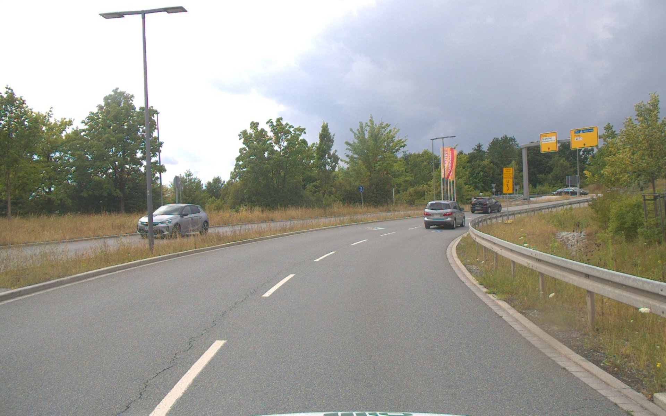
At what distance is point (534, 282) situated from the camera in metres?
8.78

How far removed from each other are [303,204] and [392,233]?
2760 cm

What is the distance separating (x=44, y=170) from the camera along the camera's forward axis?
41433 mm

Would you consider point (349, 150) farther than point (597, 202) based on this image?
Yes

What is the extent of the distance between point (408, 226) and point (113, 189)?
2367 cm

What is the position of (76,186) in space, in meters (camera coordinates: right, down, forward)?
(-21.43, -1.41, 45.90)

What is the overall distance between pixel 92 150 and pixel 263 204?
621 inches

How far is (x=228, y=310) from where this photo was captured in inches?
325

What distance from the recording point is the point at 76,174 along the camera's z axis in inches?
1715

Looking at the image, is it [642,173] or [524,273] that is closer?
[524,273]

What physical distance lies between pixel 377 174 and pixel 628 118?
135ft

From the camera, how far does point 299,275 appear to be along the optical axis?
12.0 m

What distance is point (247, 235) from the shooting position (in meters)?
22.6

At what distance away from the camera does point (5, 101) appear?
32.7 metres

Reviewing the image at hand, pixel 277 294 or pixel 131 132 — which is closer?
pixel 277 294

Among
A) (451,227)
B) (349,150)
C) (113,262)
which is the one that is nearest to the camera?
(113,262)

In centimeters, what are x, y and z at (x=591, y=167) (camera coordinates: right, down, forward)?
(1398, -193, 3087)

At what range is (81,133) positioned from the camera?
148 feet

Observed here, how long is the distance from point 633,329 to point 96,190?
42577mm

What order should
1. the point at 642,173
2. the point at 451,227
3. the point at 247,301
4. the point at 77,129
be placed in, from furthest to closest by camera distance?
the point at 77,129 → the point at 451,227 → the point at 642,173 → the point at 247,301

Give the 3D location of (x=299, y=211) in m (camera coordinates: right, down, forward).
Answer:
(-3.22, 0.54, 45.89)

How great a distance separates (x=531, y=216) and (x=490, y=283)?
2889 centimetres

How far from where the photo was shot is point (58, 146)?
139ft
